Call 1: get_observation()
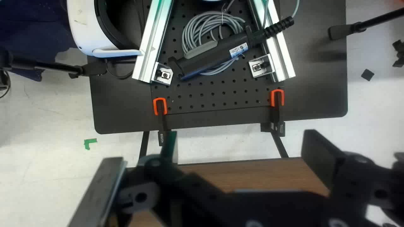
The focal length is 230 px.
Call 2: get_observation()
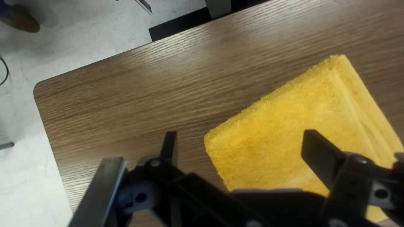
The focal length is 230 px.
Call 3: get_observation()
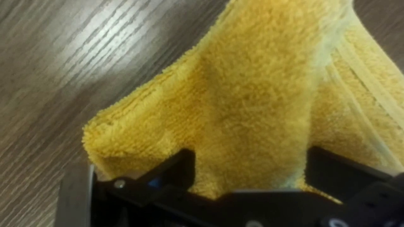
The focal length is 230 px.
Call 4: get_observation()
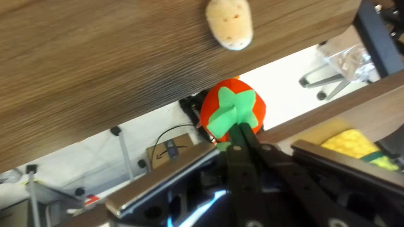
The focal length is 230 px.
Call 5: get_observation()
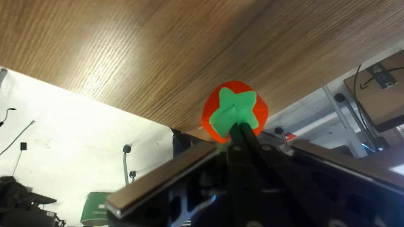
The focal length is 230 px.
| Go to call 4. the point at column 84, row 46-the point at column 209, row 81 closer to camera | the point at column 84, row 46 |
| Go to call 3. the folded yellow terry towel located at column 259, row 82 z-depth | 12.1 centimeters |
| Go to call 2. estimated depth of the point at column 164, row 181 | 10.0 centimeters |
